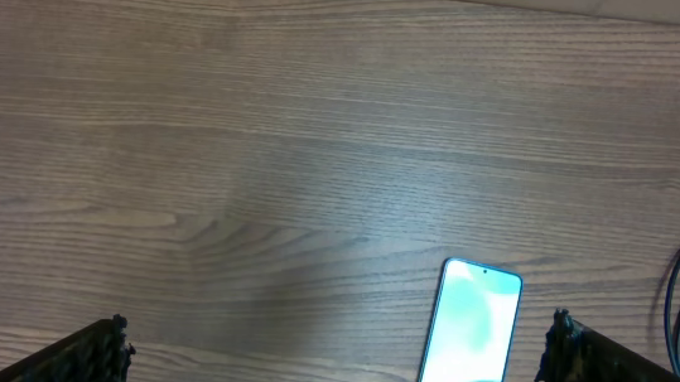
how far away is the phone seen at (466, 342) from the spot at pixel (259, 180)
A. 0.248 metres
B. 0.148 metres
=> A
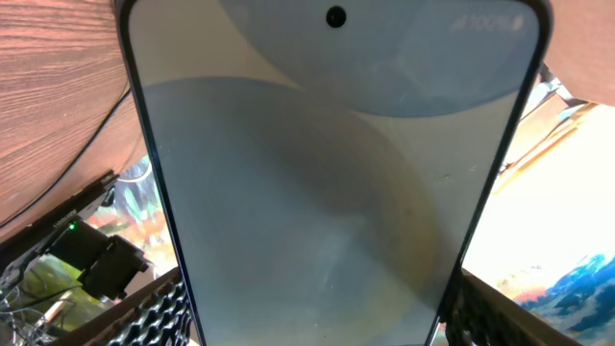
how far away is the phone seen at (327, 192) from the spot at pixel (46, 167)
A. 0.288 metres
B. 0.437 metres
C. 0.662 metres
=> B
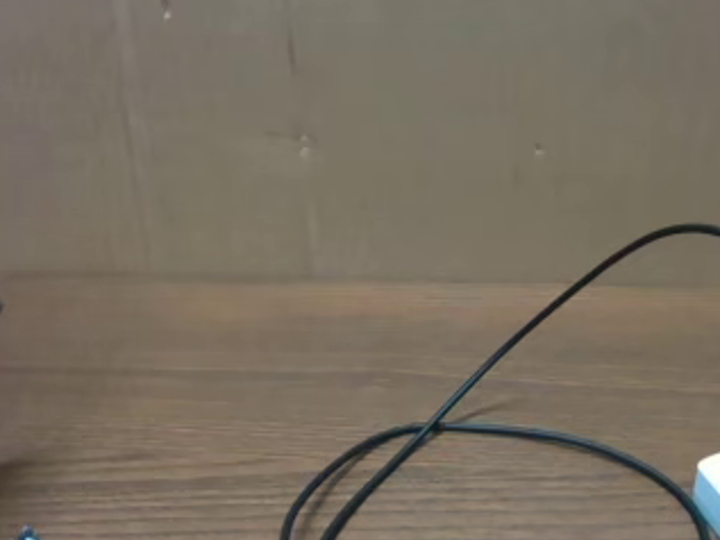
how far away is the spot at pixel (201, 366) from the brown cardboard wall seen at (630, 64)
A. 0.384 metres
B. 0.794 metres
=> A
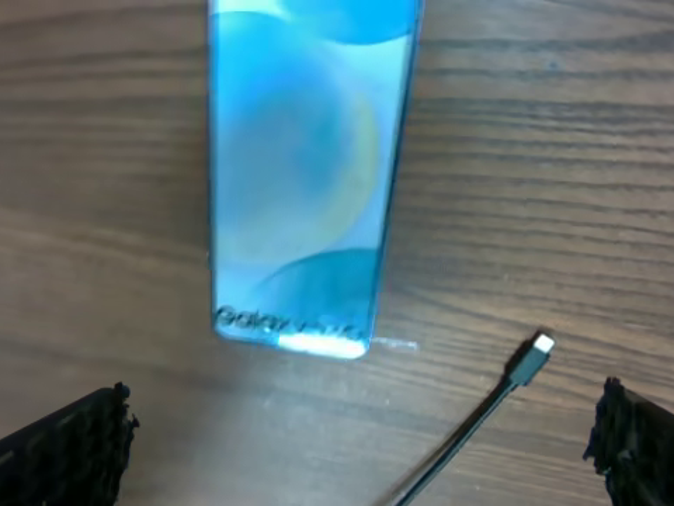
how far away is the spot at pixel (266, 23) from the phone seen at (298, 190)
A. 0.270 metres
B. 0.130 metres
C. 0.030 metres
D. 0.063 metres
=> D
